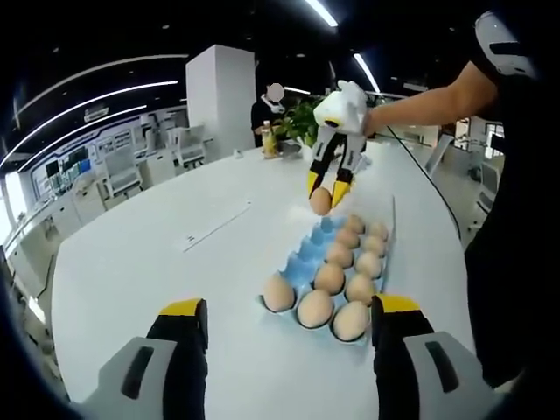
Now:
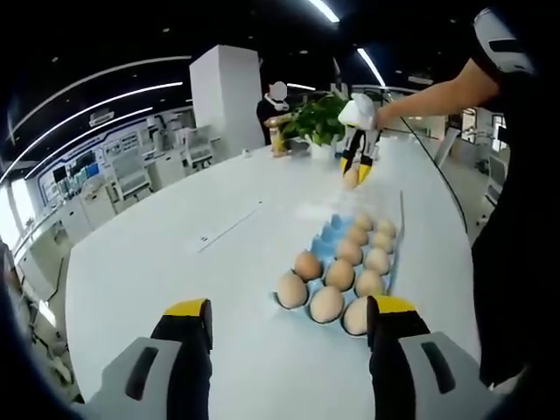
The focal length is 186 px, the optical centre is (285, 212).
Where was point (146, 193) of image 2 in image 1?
[136, 191]
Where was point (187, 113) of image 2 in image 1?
[181, 112]
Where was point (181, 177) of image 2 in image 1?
[172, 176]
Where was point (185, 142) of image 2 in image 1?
[178, 141]
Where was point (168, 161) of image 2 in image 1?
[159, 160]
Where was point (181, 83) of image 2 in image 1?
[177, 82]
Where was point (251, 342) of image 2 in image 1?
[236, 346]
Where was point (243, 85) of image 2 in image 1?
[238, 86]
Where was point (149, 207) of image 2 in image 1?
[138, 205]
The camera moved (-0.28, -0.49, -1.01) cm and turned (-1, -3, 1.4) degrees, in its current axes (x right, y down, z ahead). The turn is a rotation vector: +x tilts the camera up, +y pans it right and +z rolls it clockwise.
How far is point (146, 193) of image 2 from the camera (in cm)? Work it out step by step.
In image 1: (136, 191)
Lens distortion: too large to triangulate
Depth ≈ 185.8 cm
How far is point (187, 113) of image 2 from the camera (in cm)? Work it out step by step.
In image 1: (181, 112)
Lens distortion: too large to triangulate
Depth ≈ 453.8 cm
